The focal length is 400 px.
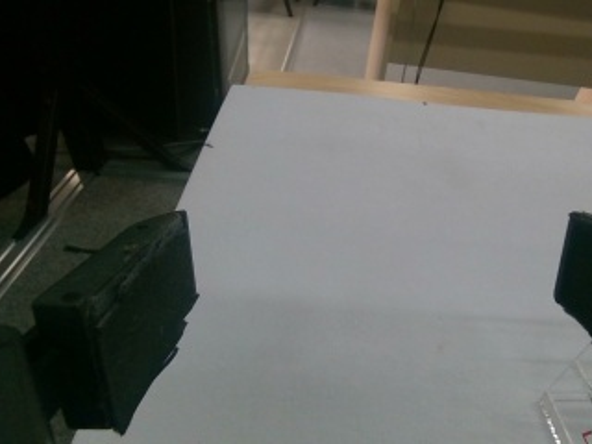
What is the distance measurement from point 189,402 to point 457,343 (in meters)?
0.128

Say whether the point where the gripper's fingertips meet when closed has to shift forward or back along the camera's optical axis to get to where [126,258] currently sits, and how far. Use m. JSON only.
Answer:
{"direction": "back", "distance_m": 0.039}

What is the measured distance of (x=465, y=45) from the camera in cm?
141.6

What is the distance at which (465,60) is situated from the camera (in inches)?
56.92

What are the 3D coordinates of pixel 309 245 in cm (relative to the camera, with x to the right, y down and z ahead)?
(0.9, 1.4, 24.2)

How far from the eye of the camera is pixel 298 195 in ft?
0.918

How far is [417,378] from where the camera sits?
181 mm

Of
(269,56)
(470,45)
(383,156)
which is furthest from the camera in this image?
(269,56)

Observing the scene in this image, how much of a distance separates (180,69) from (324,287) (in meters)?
1.327

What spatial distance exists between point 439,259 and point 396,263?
0.092 feet

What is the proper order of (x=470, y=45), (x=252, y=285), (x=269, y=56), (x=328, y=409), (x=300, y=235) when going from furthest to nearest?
1. (x=269, y=56)
2. (x=470, y=45)
3. (x=300, y=235)
4. (x=252, y=285)
5. (x=328, y=409)

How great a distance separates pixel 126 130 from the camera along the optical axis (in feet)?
4.429

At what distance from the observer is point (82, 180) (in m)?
1.406

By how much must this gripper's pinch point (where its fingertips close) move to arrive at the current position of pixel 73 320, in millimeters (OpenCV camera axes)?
(-52, 8, -51)

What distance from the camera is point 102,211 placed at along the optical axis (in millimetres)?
1299

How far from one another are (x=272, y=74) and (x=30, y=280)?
941 mm

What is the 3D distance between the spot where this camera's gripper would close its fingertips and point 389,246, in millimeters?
139

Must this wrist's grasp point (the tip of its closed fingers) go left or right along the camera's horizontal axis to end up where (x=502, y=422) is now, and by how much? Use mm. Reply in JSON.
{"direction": "right", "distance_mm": 69}

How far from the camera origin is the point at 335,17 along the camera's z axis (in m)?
3.265

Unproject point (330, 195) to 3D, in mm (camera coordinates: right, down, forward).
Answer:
(25, -19, 282)

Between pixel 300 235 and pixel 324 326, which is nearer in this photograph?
pixel 324 326

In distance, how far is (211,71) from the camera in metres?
1.396

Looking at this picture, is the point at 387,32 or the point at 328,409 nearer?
the point at 328,409

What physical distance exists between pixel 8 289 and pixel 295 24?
272.2cm

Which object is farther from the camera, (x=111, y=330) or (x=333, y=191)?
(x=333, y=191)

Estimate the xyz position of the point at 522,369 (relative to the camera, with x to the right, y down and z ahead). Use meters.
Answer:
(0.110, 0.072, 0.185)

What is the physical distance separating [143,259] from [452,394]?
158 mm
